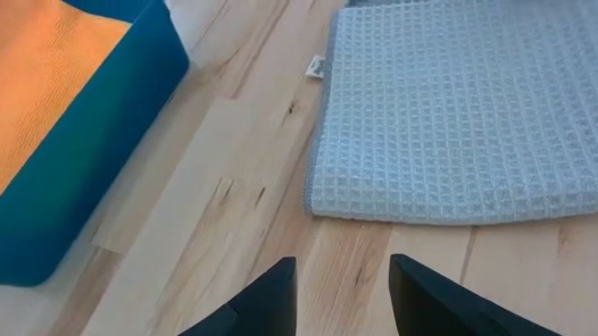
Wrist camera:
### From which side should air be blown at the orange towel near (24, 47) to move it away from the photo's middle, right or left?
right

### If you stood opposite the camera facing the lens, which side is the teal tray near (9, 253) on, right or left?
right

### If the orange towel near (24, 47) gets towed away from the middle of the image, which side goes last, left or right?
right

